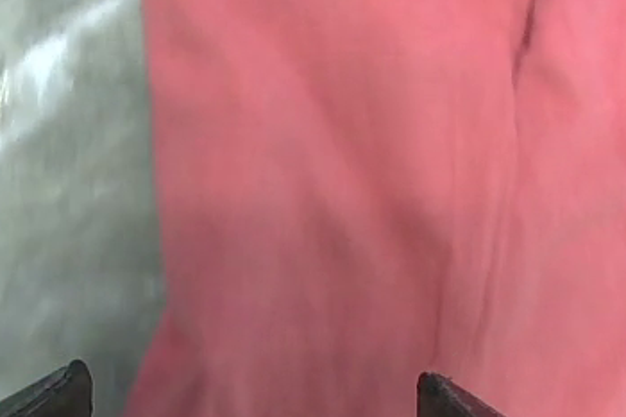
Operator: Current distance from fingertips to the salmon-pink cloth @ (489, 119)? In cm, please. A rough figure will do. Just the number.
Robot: 12
